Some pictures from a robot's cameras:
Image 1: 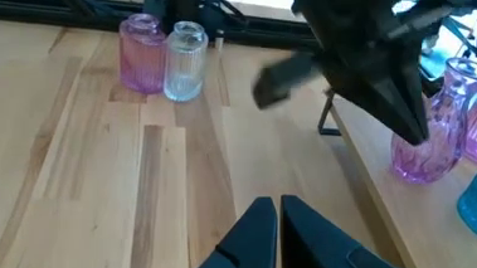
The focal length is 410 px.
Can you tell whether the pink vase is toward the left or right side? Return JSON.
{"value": "left"}
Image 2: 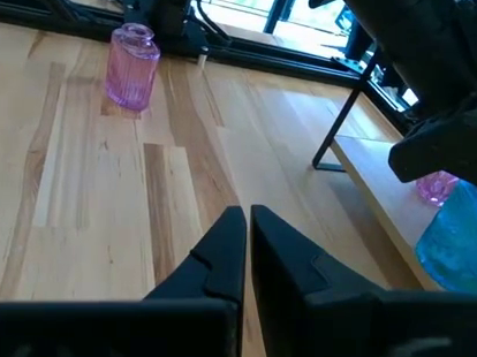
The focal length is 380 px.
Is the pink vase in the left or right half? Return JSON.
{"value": "left"}
